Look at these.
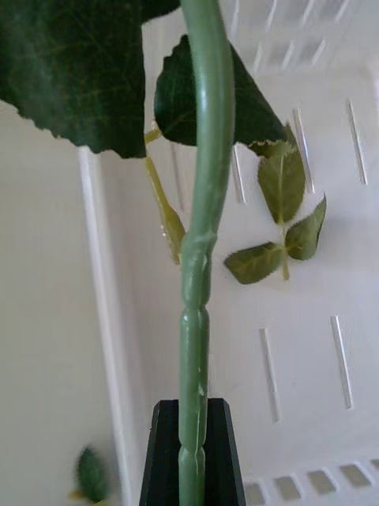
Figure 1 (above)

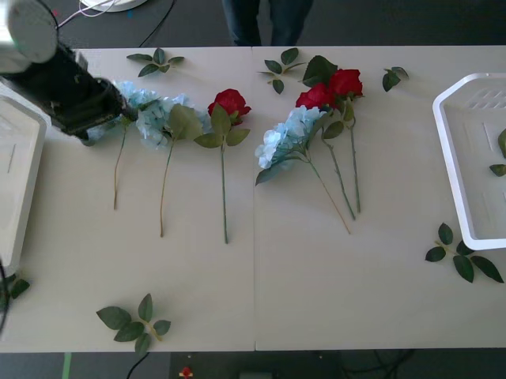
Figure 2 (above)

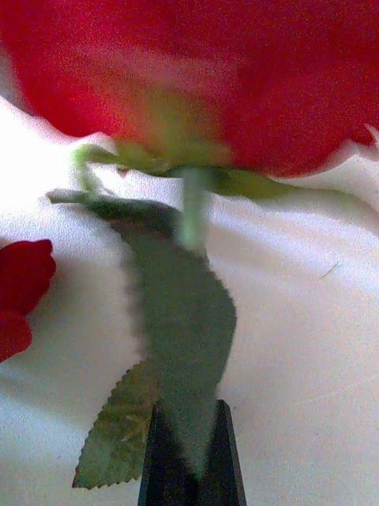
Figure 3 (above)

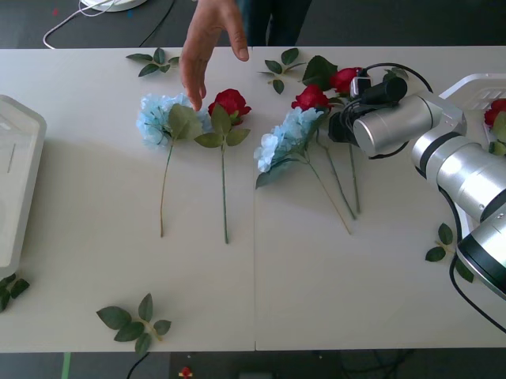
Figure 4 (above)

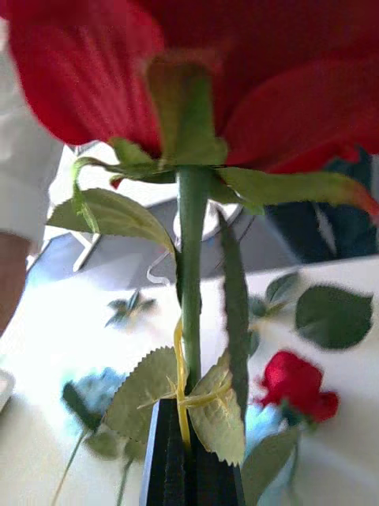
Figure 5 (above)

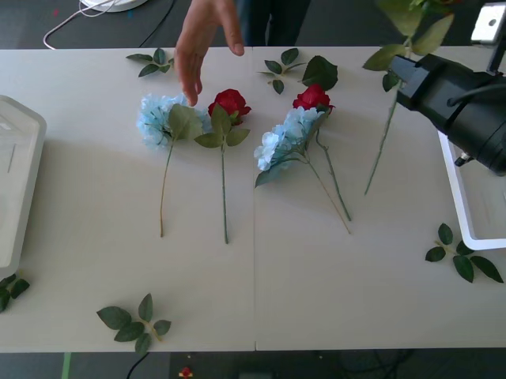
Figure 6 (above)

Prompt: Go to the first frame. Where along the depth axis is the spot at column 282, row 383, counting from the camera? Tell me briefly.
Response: Estimated at 23.8 centimeters.

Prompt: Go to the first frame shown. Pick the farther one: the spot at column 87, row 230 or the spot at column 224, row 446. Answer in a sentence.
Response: That would be the spot at column 87, row 230.

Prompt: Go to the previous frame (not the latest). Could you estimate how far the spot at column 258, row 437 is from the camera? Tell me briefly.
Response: Estimated at 28.7 centimeters.

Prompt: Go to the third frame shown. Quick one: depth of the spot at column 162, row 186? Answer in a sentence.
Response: The spot at column 162, row 186 sits about 10.5 centimeters away.

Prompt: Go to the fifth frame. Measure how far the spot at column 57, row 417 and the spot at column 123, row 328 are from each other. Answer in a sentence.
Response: I'd say 20.1 centimeters.

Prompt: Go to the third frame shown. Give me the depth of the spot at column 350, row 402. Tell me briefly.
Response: 10.2 centimeters or so.

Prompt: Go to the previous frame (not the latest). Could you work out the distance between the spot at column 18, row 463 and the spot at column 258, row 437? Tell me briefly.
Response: About 50.3 centimeters, straight-line.

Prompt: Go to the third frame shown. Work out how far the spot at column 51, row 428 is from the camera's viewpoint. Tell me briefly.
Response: 10.6 centimeters.

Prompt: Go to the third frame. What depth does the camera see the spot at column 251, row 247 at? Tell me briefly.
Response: About 11.0 centimeters from the camera.

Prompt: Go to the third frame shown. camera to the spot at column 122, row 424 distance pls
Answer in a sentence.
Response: The spot at column 122, row 424 sits about 9.8 centimeters away.

